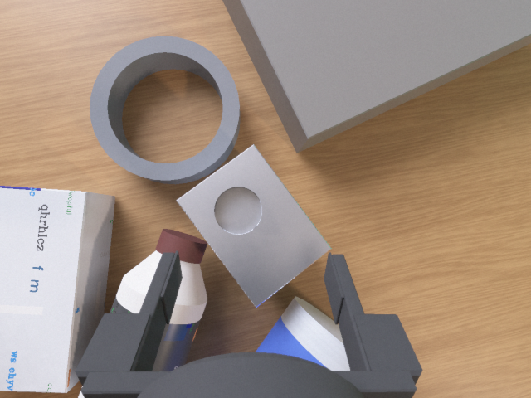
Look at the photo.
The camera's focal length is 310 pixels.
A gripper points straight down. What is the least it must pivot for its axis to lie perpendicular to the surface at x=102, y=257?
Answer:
90°
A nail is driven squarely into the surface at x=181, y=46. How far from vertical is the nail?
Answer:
0°
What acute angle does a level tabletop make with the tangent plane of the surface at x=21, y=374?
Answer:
0°
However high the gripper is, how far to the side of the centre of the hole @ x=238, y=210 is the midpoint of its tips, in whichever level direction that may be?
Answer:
0.03 m
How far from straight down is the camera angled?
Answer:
5°
